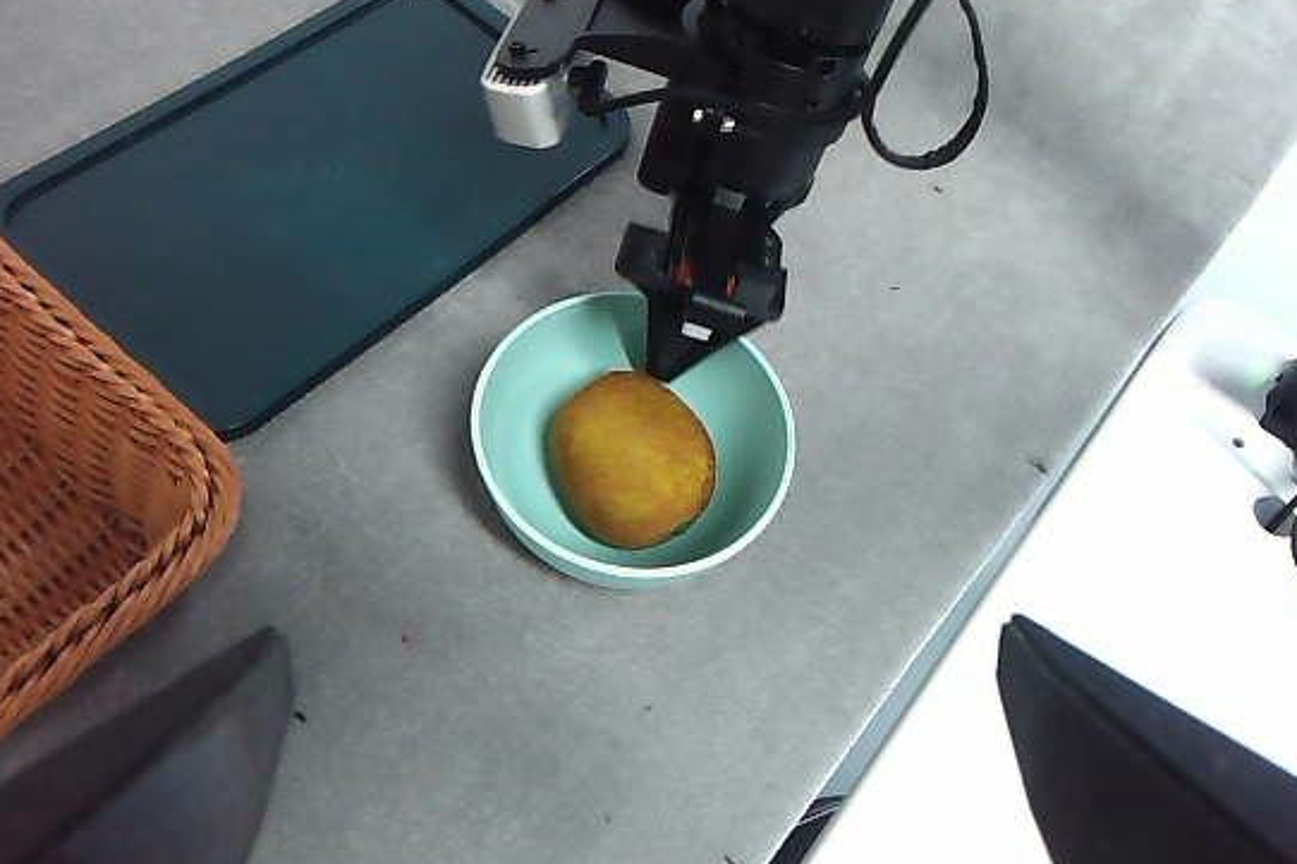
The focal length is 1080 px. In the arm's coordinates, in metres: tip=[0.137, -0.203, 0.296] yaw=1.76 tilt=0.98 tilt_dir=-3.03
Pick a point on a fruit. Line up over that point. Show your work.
Fruit: at (628, 458)
Where the gripper would land: below the image
Offset right in the image ≈ 0.017 m
Offset up in the image ≈ 0.170 m
Image right, in the arm's axes = (cos(yaw), sin(yaw)) = (cos(1.76), sin(1.76)) = (-0.188, 0.982)
Image up, in the arm's axes = (-sin(yaw), cos(yaw)) = (-0.982, -0.188)
Move = offset right × image right + offset up × image up = 0.017 × (-0.188, 0.982) + 0.170 × (-0.982, -0.188) = (-0.170, -0.015) m
New position = tip + move = (0.137, -0.203) + (-0.170, -0.015) = (-0.033, -0.218) m
Distance to move = √((-0.170)² + (-0.015)²) = 0.171 m
Lined up already (within 0.02 m)? 0.171 ≥ 0.02, so no
